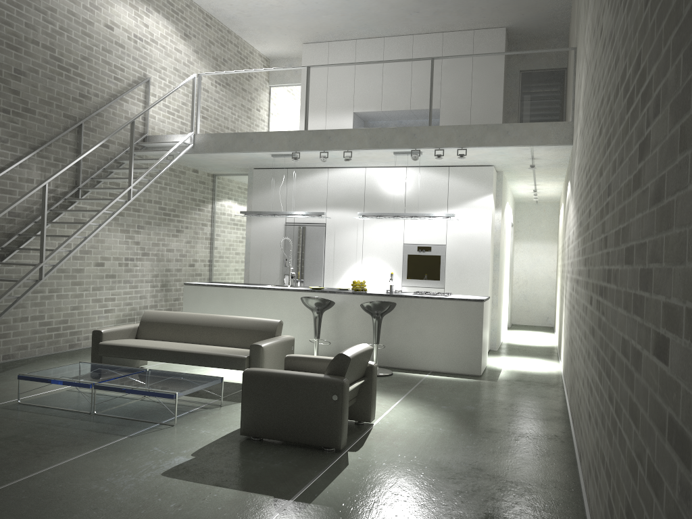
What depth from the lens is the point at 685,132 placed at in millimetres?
1395

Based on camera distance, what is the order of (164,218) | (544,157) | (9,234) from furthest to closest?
(164,218) → (544,157) → (9,234)

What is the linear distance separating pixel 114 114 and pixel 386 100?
546cm

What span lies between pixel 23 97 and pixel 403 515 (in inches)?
271

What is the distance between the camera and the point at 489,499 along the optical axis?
142 inches

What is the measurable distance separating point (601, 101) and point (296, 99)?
10.7 m

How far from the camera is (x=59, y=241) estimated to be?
8065 mm

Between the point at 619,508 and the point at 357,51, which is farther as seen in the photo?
the point at 357,51

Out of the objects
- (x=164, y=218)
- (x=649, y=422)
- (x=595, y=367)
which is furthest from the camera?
(x=164, y=218)

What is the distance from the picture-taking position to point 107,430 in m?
4.71

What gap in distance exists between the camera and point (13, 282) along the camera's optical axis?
7.39 metres

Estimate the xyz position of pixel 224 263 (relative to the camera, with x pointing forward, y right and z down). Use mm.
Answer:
(11631, -2354, 72)

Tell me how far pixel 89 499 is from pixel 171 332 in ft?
12.1

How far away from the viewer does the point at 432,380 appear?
7215 millimetres

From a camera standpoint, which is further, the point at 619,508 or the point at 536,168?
the point at 536,168

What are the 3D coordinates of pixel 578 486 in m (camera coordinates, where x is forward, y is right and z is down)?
(3.89, 1.51, 1.47)

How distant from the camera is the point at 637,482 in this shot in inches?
73.4

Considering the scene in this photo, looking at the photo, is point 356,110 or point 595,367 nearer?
point 595,367

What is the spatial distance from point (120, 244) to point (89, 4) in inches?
136

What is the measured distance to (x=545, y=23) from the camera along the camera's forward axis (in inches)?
442

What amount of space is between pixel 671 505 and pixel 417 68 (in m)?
11.5

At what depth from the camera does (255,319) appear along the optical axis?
678cm

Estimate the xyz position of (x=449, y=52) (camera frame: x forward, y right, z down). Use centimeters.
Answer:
(1180, 204, -408)
